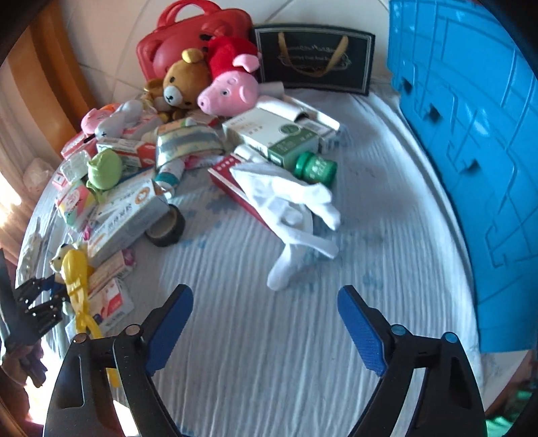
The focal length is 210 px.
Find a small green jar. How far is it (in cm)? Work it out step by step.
Location: (312, 169)
Opposite edges: (296, 162), (334, 177)
Size in the image = sqrt((334 - 296)^2 + (177 - 162)^2) = 41 px
Real size: about 4.8 cm
Distance = focal length * real size / size in the image = 210 * 4.8 / 41 = 24.6 cm
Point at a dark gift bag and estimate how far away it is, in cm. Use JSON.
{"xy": [331, 58], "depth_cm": 32.6}
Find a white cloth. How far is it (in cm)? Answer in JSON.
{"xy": [284, 201], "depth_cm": 20.4}
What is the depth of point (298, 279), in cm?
20.3
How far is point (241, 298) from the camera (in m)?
0.199
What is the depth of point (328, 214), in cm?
18.4
